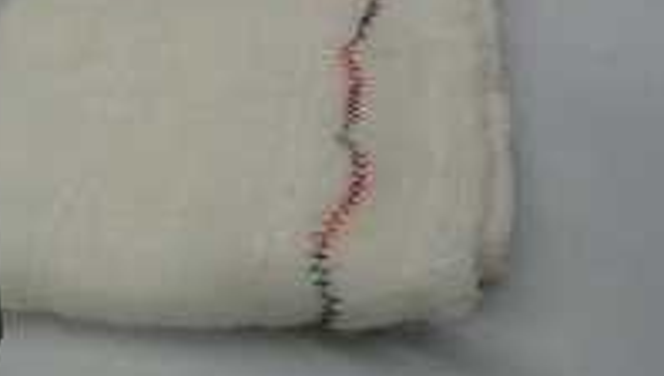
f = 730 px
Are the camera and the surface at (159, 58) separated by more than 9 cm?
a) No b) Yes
b) Yes
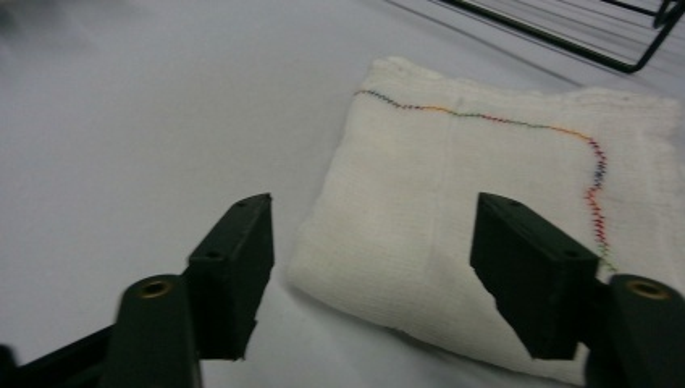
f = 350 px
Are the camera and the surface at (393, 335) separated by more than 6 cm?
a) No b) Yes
b) Yes
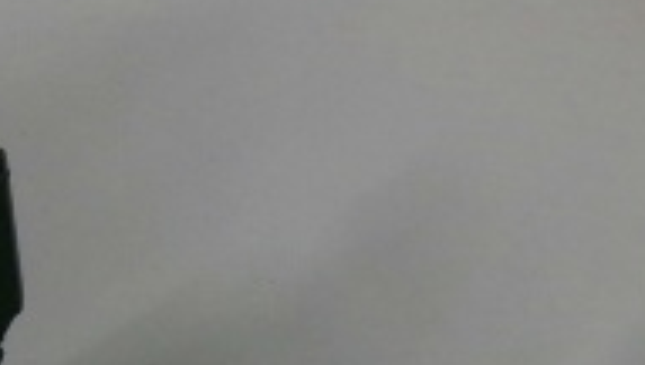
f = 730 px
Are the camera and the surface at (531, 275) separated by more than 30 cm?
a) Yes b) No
b) No
